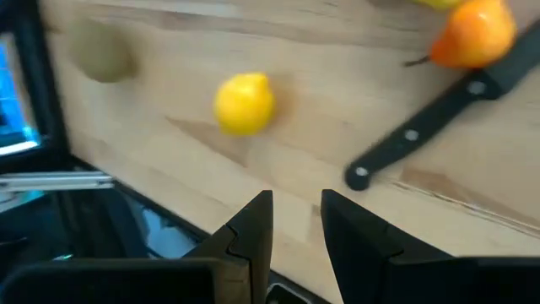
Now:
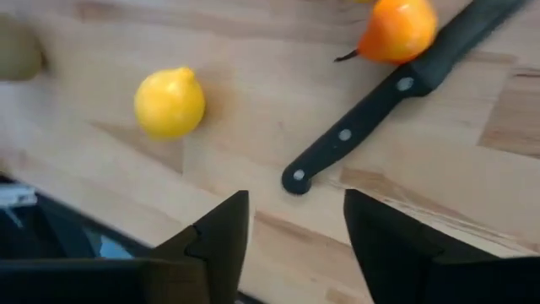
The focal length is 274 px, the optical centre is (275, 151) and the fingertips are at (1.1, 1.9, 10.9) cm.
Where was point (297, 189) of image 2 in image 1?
[357, 185]
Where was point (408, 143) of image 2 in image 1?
[474, 145]
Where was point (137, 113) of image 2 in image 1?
[214, 114]
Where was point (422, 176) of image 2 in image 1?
[488, 178]
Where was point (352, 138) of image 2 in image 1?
[419, 138]
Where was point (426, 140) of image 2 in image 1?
[495, 143]
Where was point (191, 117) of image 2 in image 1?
[262, 118]
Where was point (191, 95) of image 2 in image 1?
[264, 97]
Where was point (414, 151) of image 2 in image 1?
[481, 154]
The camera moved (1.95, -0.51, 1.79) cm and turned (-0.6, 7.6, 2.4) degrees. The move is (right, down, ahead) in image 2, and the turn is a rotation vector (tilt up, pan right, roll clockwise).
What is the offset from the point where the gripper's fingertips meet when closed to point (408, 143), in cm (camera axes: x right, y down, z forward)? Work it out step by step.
In image 1: (474, 145)
Lens distortion: small, but there's too little parallax to triangulate reliably
Depth ≈ 15.3 cm
Right of the camera = (x - centre x) × depth / focal length = (408 - 275) × 15.3 / 274 = 7.4 cm
Down from the camera = (y - centre y) × depth / focal length = (143 - 151) × 15.3 / 274 = -0.4 cm
From the fingertips = (right, down, depth) - fingertips = (7.4, -0.4, 15.3) - (1.1, 1.9, 10.9) = (6.3, -2.3, 4.4) cm
Between the fingers? no
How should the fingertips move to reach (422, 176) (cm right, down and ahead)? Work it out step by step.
In image 1: (488, 178)
Lens distortion: small, but there's too little parallax to triangulate reliably
Depth ≈ 15.6 cm
Right of the camera = (x - centre x) × depth / focal length = (422 - 275) × 15.6 / 274 = 8.4 cm
Down from the camera = (y - centre y) × depth / focal length = (176 - 151) × 15.6 / 274 = 1.4 cm
From the fingertips = (right, down, depth) - fingertips = (8.4, 1.4, 15.6) - (1.1, 1.9, 10.9) = (7.3, -0.5, 4.7) cm
Between the fingers? no
